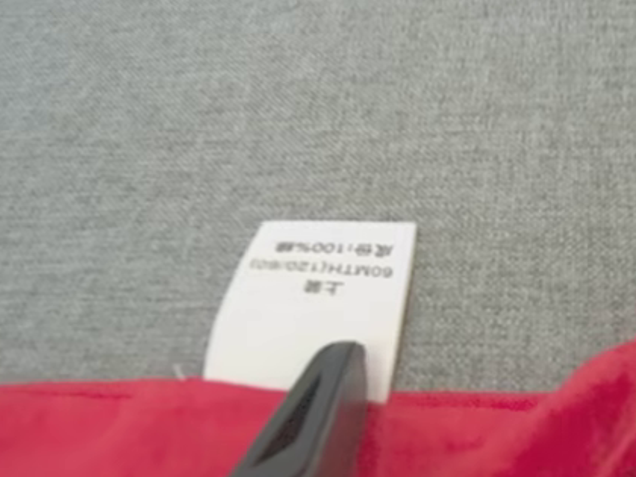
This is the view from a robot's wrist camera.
<question>Depth-wise, the surface at (26, 0) or the white care label at (311, 302): which comes first?</question>
<answer>The white care label at (311, 302)</answer>
<question>What's the z-distance of the surface at (433, 102) from the camera?</question>
<answer>14.4 centimeters</answer>
<question>Is the surface at (333, 226) out past 6 centimeters from the camera? (Y/N)</question>
<answer>Y</answer>
<question>What's the distance from my viewpoint to the surface at (468, 408)?</question>
<answer>10.3 centimeters</answer>
<question>So is the surface at (100, 50) further from the camera than 40 centimeters, would you say? (Y/N)</question>
<answer>N</answer>
